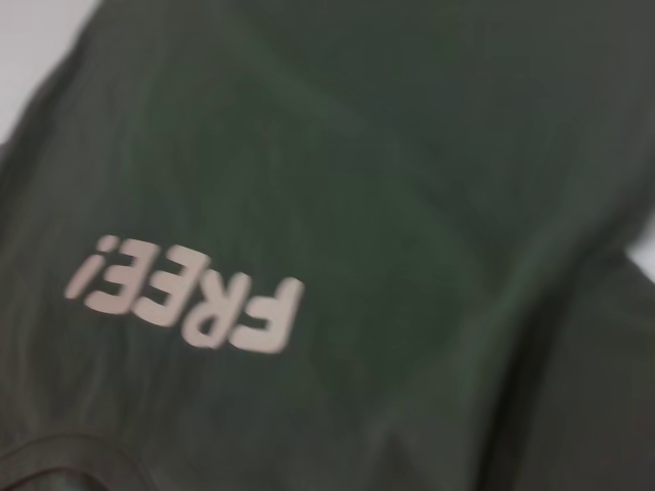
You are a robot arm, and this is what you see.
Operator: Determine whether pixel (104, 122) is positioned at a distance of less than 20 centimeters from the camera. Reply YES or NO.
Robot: NO
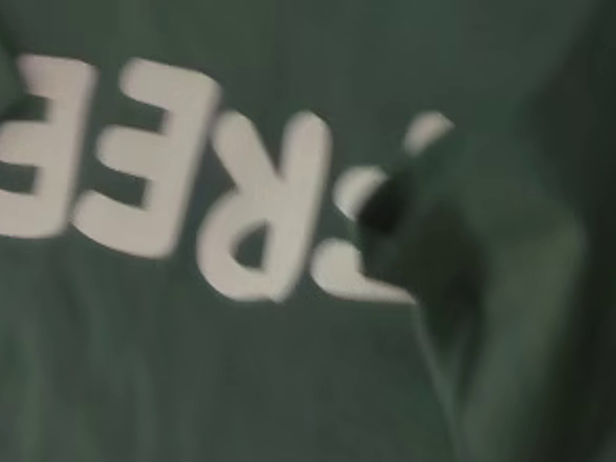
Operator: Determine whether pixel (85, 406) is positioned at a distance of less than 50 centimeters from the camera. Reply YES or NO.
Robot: YES
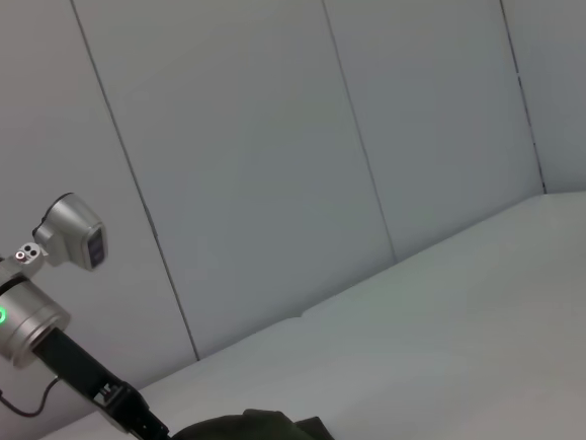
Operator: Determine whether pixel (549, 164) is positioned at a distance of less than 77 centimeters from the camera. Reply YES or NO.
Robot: NO
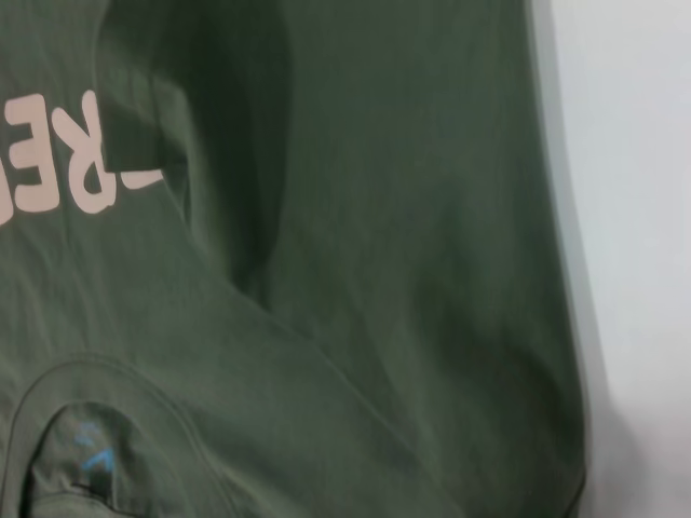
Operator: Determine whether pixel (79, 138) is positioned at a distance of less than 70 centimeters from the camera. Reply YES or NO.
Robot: YES
